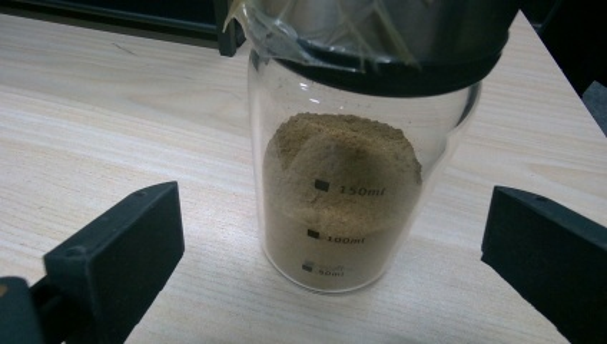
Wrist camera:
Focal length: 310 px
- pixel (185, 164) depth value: 17.9 centimetres
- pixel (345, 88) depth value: 6.5 centimetres
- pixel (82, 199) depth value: 15.7 centimetres
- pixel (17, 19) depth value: 29.0 centimetres
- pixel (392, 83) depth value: 6.3 centimetres
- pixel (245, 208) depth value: 16.1 centimetres
